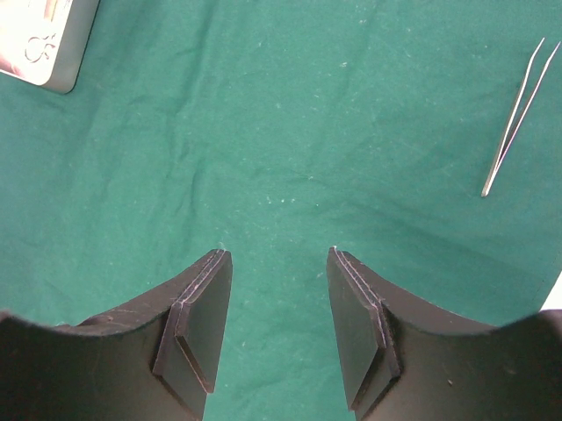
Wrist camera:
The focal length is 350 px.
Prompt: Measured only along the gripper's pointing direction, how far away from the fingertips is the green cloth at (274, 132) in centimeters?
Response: Approximately 17 cm.

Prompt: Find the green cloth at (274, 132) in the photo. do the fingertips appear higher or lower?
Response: Lower.

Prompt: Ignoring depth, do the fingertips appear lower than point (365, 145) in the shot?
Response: Yes.

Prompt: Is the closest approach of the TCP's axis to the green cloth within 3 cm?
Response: No.

